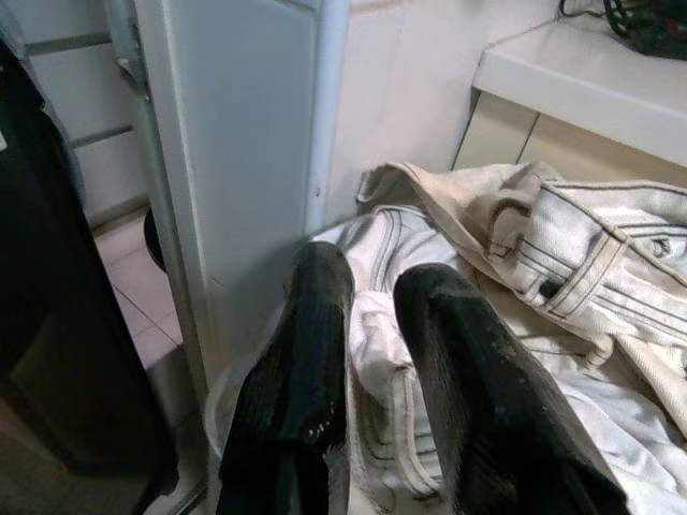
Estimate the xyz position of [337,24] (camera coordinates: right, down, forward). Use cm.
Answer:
(-0.2, -10.1, 19.1)

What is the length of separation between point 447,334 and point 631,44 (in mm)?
517

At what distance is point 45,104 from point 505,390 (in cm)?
35.5

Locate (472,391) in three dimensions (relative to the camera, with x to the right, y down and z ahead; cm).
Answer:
(1.9, 2.0, 6.3)

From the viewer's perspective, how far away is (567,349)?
19.7cm

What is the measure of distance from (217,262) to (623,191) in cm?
28.4

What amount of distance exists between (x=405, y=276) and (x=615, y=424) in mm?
129

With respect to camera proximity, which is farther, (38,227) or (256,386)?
(38,227)

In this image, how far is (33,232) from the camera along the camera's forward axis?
0.33 m

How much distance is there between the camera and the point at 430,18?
23.8 centimetres

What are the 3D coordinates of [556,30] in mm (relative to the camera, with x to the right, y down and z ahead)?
(221, -229, 445)

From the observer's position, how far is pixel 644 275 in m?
0.19

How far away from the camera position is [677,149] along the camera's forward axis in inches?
12.14

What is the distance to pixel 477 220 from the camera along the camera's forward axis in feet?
0.80

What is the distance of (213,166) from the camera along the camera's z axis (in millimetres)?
297

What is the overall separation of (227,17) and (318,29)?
0.204 ft

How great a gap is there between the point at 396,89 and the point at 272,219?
11.1cm

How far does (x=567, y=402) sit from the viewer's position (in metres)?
0.06

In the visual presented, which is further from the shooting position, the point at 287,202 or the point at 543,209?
the point at 287,202

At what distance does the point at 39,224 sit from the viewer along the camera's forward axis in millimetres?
327

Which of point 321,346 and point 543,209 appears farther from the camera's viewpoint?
point 543,209

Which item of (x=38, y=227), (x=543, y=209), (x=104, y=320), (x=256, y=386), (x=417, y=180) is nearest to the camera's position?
(x=256, y=386)

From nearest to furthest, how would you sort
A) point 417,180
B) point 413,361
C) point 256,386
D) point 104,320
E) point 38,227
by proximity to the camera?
point 256,386
point 413,361
point 417,180
point 38,227
point 104,320
